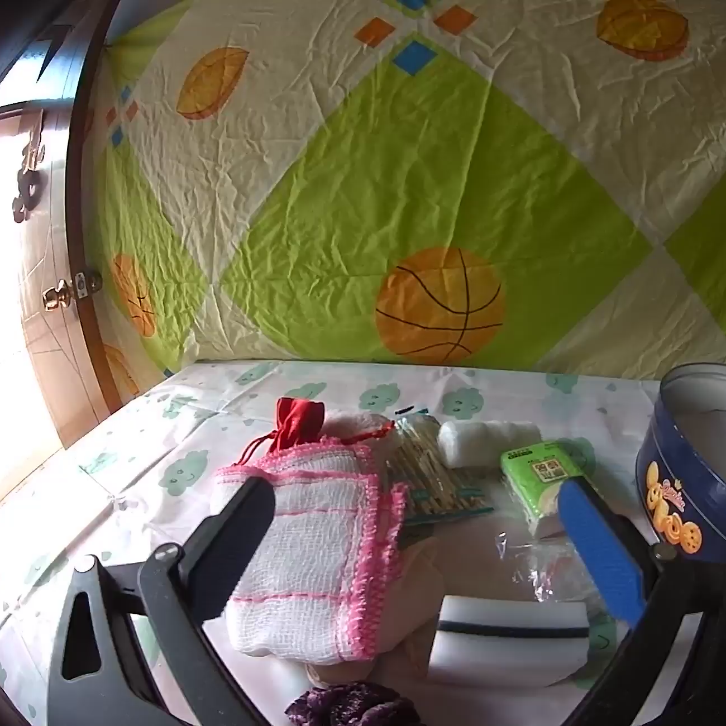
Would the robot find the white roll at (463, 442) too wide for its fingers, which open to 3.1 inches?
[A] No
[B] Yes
[A] No
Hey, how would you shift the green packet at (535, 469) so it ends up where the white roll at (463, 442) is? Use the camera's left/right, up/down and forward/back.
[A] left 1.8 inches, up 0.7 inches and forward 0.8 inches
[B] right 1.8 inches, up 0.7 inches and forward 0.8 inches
[A] left 1.8 inches, up 0.7 inches and forward 0.8 inches
